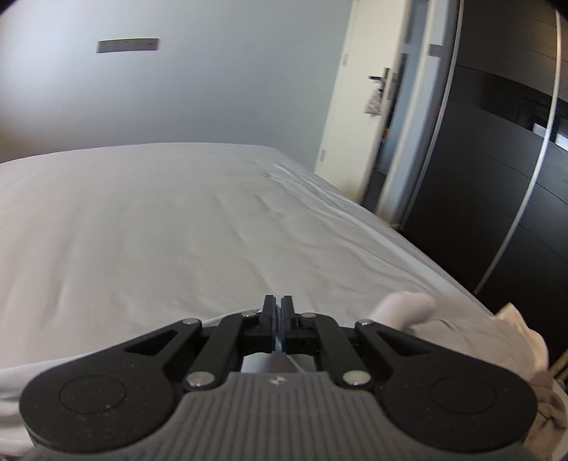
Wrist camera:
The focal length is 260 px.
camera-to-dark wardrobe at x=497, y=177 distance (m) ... 1.01
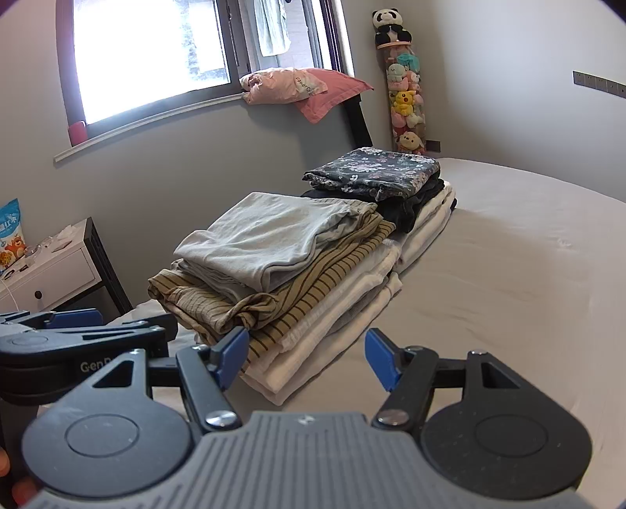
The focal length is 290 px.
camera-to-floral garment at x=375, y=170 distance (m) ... 0.57
